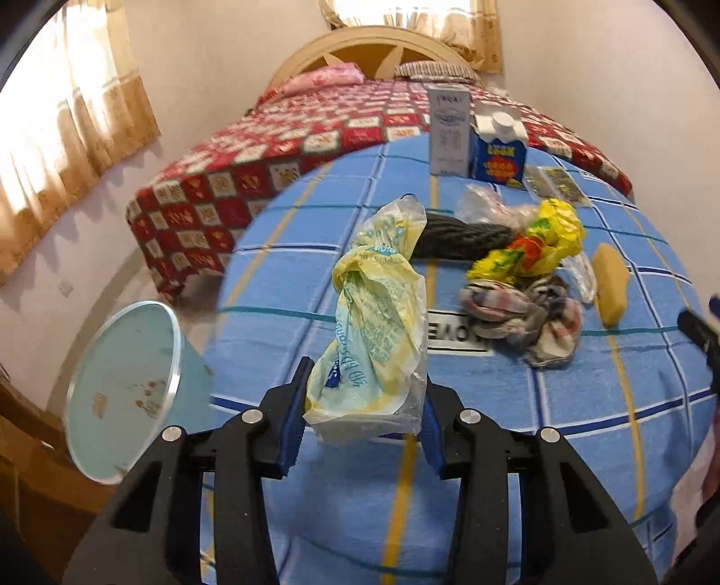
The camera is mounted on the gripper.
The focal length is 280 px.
Input: Relative to the camera, is pixel [126, 310] nearer than pixel [462, 162]? Write 1 for yes and 0 for no.
Output: 1
Input: Give a pixel on a blue-covered table, and its distance along the optical axis in centimetres.
Output: [585, 405], 12 cm
Input: What depth would a depth sensor at the camera report for pixel [239, 76], in centimetres? Round it. Leave out the unit.
Output: 183
Input: Please compare the crumpled yellow plastic bag seen at [376, 324] and pixel [285, 415] and say which is nearer to the camera.
Output: pixel [285, 415]
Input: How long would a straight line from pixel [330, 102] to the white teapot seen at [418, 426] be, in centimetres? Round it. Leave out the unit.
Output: Not in this picture.
